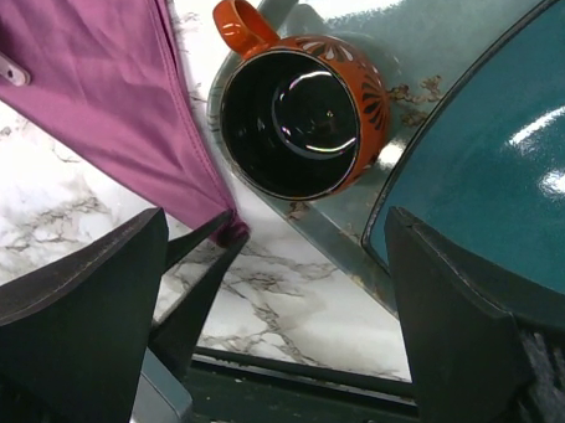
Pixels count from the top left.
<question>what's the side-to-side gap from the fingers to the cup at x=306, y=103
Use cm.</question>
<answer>1.3 cm right.</answer>
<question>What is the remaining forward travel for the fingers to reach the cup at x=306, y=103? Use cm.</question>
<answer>11.0 cm.</answer>
